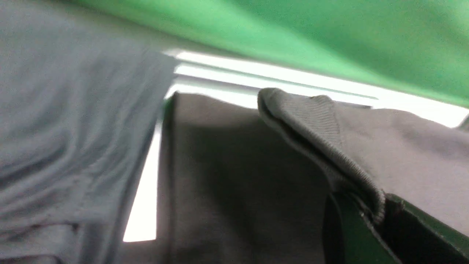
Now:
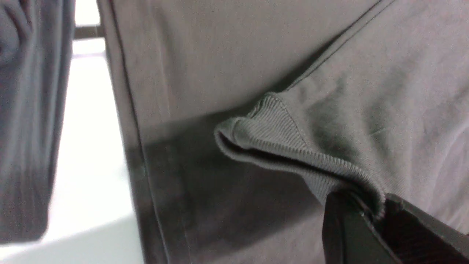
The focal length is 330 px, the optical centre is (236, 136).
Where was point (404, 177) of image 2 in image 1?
out of view
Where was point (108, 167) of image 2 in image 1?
out of view
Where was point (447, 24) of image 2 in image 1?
out of view
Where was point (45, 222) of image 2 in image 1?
out of view
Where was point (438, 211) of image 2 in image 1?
out of view
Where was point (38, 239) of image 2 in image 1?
out of view
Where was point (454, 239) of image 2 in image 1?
on the gripper
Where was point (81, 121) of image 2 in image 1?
out of view
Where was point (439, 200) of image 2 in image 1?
out of view
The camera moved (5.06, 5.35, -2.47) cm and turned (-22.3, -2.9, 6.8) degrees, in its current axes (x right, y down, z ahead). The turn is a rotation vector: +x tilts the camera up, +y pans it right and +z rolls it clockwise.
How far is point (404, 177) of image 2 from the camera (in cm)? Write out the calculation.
Same point in image 1: out of view, so can't triangulate
Estimated depth ≈ 30.2 cm
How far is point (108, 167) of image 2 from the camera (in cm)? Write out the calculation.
Same point in image 1: out of view, so can't triangulate
Estimated depth ≈ 20.1 cm
